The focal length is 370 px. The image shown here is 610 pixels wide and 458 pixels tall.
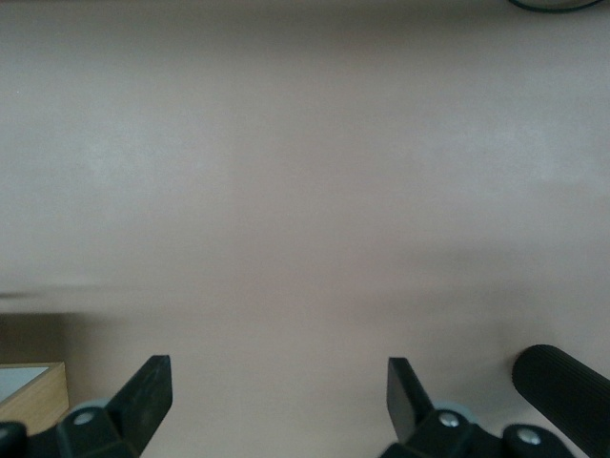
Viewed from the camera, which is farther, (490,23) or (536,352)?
(536,352)

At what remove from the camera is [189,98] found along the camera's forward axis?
1.722ft

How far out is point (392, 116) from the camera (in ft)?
1.761

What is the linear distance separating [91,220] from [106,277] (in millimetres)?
87

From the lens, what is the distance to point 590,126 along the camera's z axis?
0.547 metres

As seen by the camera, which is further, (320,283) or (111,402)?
(320,283)

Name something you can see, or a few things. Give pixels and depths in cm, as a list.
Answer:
- black ribbed cylinder [567,391]: 48.1 cm

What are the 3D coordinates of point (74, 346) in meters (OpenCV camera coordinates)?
(-0.357, 0.178, 0.561)

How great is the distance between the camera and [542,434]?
0.093 metres

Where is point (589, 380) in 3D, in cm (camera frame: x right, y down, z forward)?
(36.4, 19.3, 47.2)

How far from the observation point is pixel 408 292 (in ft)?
1.862

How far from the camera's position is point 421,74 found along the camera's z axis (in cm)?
53.1

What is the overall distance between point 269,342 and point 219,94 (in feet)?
1.229

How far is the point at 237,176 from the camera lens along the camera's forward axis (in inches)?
21.24

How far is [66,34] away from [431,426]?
642mm

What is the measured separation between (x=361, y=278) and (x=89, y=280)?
41.1 centimetres

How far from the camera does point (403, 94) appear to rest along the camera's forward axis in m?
0.534

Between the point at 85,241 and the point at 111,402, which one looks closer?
the point at 111,402
